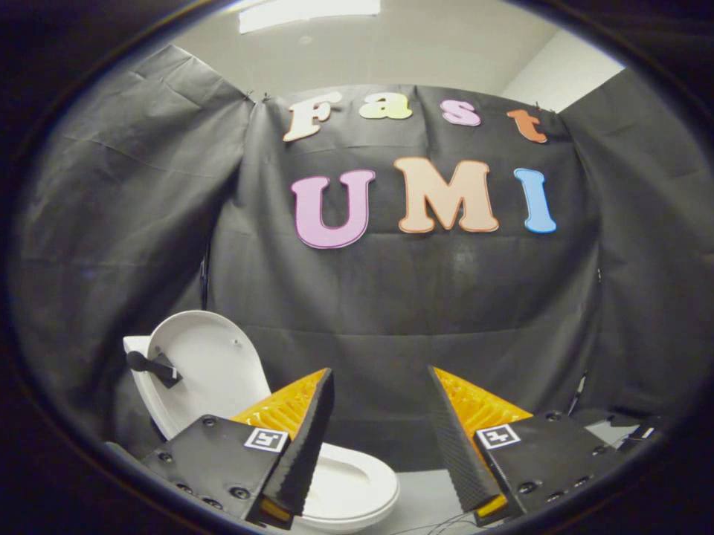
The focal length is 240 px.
Question: Tell me if the surface at <214, 127> is nearer to the camera than 0.34 metres. Answer yes or no.
Answer: no

Question: How much distance separates the camera from the surface at <471, 167>? Round it.
Answer: 0.76 metres

Question: how far away is the surface at <433, 232> from the camera in this shot
Round it.
Answer: 0.75 metres

Question: Find the distance between the surface at <471, 327> and the camera. Round it.
Answer: 0.70 metres

Question: Which is nearest the camera out of the surface at <207, 297> and the surface at <535, 347>?
Answer: the surface at <535, 347>

